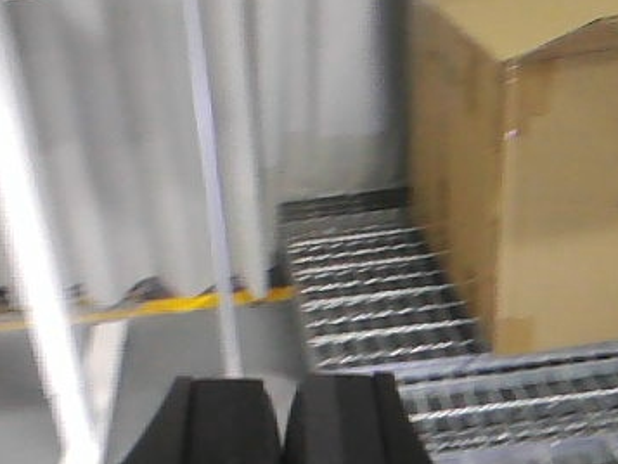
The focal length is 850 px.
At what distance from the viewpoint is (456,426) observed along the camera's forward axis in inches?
47.01

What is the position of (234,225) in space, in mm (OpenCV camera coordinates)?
(-148, -12, 1685)

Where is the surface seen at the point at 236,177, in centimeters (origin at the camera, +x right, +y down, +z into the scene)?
(-13.9, -10.5, 162.7)

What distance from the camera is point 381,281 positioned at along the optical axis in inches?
56.62

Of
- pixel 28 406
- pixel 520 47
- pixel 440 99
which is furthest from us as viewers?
pixel 28 406

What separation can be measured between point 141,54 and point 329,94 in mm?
406

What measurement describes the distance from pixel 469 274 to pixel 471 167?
0.576ft

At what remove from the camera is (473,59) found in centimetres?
114.0

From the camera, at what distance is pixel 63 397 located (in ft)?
4.255

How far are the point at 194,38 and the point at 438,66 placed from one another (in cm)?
41.9

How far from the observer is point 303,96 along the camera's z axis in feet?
5.720

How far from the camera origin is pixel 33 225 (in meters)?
1.164

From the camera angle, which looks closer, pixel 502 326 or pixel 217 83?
pixel 502 326

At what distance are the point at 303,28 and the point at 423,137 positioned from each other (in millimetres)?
364

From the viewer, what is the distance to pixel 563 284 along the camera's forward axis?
1.179m

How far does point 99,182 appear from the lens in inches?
65.47

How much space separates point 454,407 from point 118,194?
0.821m

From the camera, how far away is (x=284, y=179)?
6.017 ft

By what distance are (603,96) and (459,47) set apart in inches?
8.79

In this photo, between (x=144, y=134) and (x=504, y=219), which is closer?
(x=504, y=219)

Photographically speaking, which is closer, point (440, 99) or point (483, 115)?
point (483, 115)

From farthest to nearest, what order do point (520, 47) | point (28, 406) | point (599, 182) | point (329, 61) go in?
1. point (329, 61)
2. point (28, 406)
3. point (599, 182)
4. point (520, 47)

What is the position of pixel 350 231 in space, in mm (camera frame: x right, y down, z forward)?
(79, -2, 1620)
